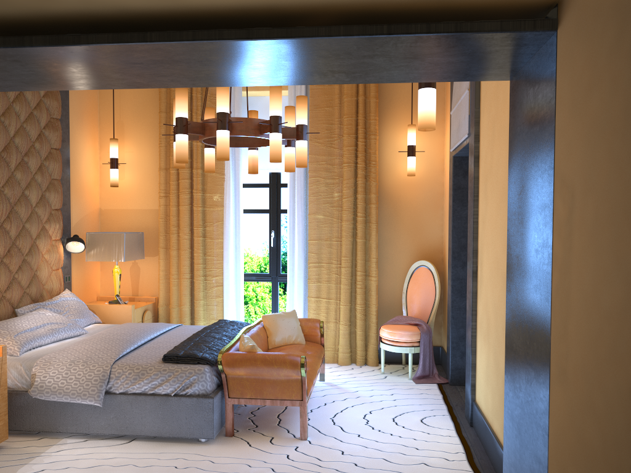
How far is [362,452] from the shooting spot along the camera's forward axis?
3599mm

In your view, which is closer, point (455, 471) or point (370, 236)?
point (455, 471)

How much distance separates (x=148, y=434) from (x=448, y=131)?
13.2ft

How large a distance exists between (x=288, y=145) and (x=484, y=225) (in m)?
1.68

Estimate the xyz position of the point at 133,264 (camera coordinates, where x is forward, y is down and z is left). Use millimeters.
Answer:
(6290, 191, 2096)

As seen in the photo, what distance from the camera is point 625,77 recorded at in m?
1.24

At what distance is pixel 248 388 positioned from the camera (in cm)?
384

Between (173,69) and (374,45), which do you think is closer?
(374,45)

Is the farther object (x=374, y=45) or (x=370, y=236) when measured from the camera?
(x=370, y=236)

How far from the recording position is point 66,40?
72.8 inches

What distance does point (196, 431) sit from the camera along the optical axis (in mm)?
3717

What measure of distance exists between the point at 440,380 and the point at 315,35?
4.19 metres

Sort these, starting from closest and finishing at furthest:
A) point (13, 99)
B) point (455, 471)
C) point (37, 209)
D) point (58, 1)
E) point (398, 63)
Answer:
point (58, 1)
point (398, 63)
point (455, 471)
point (13, 99)
point (37, 209)

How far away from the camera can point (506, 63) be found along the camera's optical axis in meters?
2.03

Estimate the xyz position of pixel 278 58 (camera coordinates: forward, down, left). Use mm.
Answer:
(1980, -688, 133)

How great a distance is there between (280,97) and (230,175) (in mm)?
2305

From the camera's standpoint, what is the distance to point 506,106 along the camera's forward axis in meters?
3.22

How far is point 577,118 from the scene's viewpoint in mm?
1522

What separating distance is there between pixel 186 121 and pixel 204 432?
2161mm

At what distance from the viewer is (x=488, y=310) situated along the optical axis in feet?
12.1

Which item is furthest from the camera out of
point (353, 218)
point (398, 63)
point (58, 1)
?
point (353, 218)

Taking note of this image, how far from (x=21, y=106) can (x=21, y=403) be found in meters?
2.54

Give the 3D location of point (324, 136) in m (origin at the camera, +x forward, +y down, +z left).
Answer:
(5.86, -1.20, -0.10)
